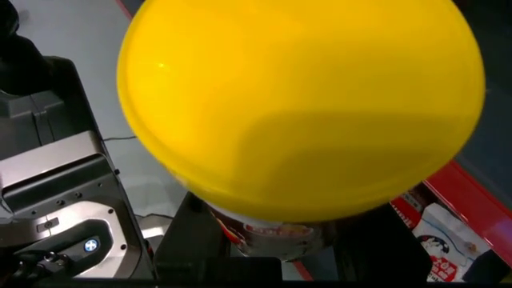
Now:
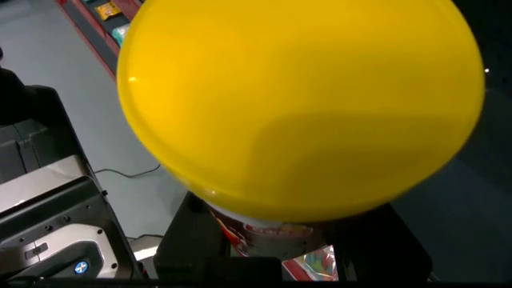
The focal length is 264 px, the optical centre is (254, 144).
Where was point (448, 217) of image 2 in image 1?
out of view
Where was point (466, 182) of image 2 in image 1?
out of view
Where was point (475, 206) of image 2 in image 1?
out of view
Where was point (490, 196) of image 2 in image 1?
out of view
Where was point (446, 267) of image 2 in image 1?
out of view
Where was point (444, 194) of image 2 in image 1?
out of view
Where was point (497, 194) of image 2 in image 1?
out of view
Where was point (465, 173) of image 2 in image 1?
out of view
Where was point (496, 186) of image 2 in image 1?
out of view
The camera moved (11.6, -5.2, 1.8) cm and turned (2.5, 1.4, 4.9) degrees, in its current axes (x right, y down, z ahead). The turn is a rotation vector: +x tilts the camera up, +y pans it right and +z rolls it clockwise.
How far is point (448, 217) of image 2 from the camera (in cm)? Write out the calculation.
Same point in image 1: out of view, so can't triangulate
Estimated depth ≈ 26.0 cm
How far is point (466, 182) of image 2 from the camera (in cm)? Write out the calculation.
Same point in image 1: out of view, so can't triangulate
Estimated depth ≈ 28.2 cm
